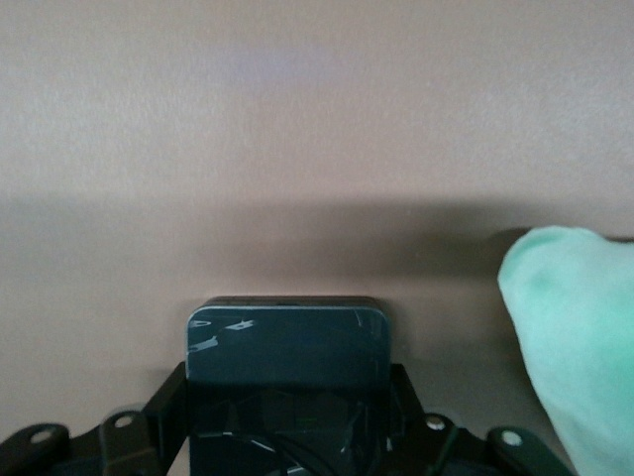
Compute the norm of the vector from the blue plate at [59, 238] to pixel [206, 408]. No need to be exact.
no blue plate in this image
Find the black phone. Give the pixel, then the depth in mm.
[287, 372], 134mm
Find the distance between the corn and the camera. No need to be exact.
not in view
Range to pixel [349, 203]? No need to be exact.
approx. 145mm
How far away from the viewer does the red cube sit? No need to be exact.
not in frame
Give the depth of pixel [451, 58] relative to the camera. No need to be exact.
approx. 138mm
